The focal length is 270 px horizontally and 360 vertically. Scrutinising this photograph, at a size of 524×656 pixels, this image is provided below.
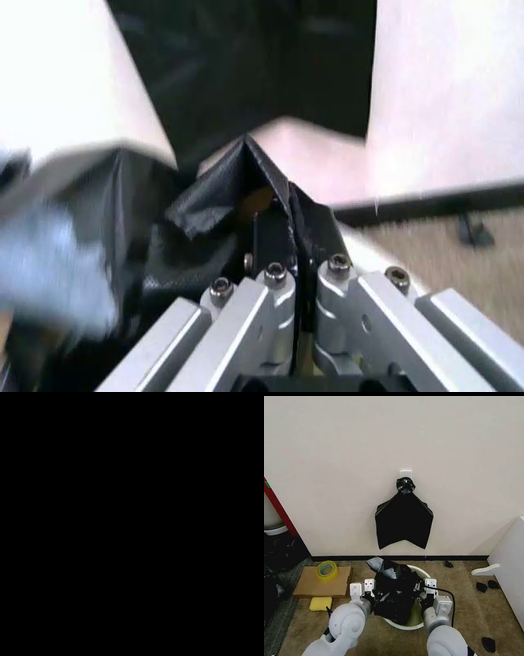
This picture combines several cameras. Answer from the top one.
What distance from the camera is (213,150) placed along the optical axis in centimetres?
41.2

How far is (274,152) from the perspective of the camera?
1.513 feet

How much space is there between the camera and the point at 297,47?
321 millimetres
